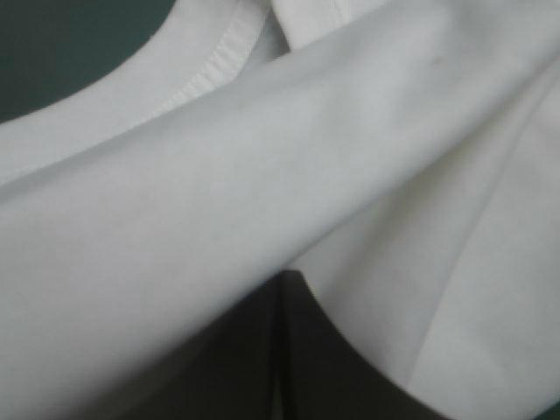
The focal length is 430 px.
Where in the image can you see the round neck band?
(214, 54)

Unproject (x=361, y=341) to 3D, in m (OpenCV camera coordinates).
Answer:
(0.025, 0.045, 0.127)

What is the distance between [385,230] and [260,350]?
7.1 centimetres

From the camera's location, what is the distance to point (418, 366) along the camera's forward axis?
0.131m

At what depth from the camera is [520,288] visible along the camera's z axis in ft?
0.468

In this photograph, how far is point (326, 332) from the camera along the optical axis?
0.277ft

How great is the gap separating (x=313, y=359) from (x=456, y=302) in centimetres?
8.2

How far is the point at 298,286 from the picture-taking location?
0.105 meters

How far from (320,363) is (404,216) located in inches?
2.99

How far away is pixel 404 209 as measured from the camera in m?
0.140

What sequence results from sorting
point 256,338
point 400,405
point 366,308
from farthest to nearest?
1. point 366,308
2. point 256,338
3. point 400,405

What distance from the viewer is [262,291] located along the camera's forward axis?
0.334 ft

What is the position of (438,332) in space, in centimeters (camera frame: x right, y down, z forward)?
(5.0, 4.5, 13.5)

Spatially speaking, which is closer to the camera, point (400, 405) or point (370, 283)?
point (400, 405)

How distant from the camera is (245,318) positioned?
8.9 cm

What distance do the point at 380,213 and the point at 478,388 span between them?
6.0 centimetres

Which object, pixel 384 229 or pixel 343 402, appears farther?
pixel 384 229

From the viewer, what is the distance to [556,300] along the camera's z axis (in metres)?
0.144
